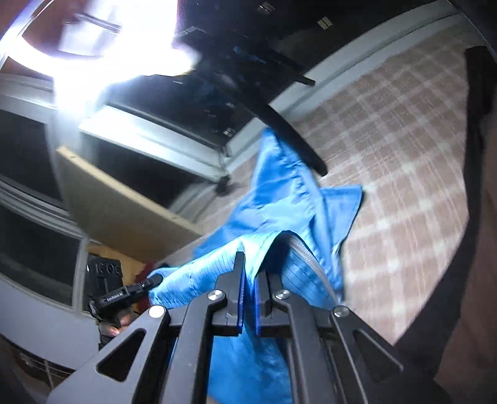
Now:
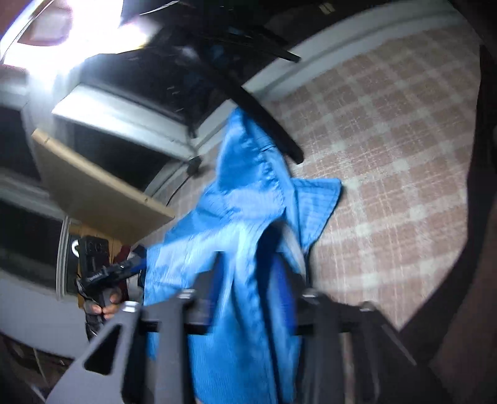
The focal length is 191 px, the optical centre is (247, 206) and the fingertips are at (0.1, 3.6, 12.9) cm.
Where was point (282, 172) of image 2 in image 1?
[311, 183]
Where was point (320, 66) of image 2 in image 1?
[332, 88]
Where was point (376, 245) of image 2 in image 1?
[395, 234]
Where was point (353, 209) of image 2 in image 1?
[373, 208]
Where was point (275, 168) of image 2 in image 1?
[305, 181]
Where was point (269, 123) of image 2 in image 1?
[297, 141]
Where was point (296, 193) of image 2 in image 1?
[324, 200]
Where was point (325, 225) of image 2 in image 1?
[351, 224]
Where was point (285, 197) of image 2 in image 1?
[315, 206]
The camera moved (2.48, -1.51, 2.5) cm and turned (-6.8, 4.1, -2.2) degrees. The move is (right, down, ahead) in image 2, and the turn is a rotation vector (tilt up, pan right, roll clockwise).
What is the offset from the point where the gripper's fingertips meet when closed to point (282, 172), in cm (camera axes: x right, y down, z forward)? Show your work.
Same point in image 1: (311, 183)
Lens distortion: too large to triangulate
Estimated depth ~ 18.5 cm
Right of the camera ~ 3.5 cm
Down from the camera ~ -3.4 cm
Offset = (right, down, depth) - fingertips = (3.5, -3.4, 18.5) - (0.1, 3.6, 12.9) = (3.4, -7.0, 5.6) cm
Would closing now pinch that exact spot? no
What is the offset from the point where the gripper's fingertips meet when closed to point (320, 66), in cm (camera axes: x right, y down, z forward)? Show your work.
Same point in image 1: (332, 88)
Lens distortion: too large to triangulate
Estimated depth ~ 19.7 cm
Right of the camera ~ 10.0 cm
Down from the camera ~ -19.2 cm
Offset = (right, down, depth) - fingertips = (10.0, -19.2, 19.7) - (0.1, 3.6, 12.9) = (9.9, -22.8, 6.8) cm
Would closing now pinch that exact spot? no
